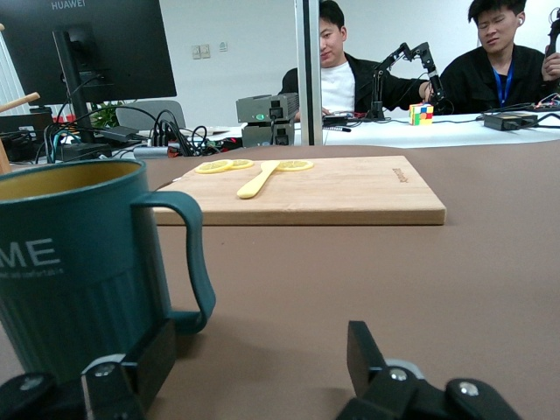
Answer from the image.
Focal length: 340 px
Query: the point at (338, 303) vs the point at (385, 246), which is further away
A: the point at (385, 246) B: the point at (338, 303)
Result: A
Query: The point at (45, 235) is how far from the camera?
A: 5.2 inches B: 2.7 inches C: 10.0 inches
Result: A
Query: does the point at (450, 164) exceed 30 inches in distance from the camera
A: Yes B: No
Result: B
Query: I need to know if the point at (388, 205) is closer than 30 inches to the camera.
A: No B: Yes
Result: B
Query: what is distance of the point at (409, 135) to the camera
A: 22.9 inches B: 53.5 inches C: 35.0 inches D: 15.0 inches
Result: C
